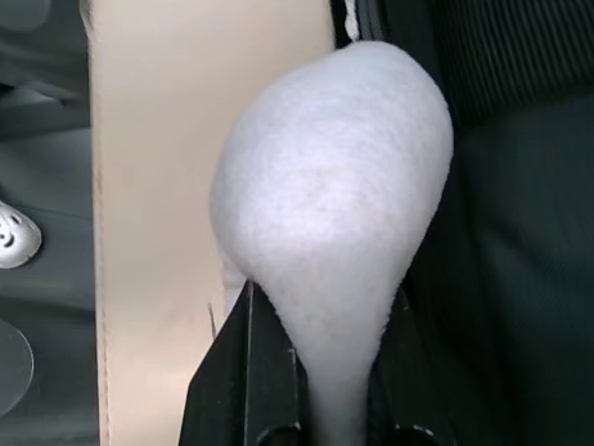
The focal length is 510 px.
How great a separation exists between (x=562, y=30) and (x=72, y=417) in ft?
1.036

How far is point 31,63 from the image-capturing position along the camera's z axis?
33.4 centimetres

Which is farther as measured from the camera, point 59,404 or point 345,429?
point 59,404

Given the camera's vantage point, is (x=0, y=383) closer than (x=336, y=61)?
No

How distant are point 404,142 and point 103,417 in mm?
155

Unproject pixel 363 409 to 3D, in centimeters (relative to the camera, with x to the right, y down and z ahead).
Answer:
(0.9, 2.4, 6.6)

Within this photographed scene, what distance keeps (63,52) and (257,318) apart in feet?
1.137

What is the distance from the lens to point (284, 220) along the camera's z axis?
0.217ft

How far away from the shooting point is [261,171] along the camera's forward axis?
0.073 m

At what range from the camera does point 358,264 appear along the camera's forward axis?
6.5cm

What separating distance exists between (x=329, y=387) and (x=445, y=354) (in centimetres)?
1.5

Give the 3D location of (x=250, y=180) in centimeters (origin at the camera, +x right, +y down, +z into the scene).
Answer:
(-0.7, -0.6, 7.4)

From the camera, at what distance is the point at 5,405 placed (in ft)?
0.865

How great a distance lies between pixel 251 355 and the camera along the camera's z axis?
6.3cm

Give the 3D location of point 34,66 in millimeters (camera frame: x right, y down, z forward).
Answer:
(-182, -108, 337)

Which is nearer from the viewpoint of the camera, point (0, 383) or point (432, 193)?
point (432, 193)

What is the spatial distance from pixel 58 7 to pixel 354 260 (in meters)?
0.356

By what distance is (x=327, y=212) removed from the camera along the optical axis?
65 mm

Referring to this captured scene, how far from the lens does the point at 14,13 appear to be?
313mm

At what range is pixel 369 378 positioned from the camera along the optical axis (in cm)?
6.4
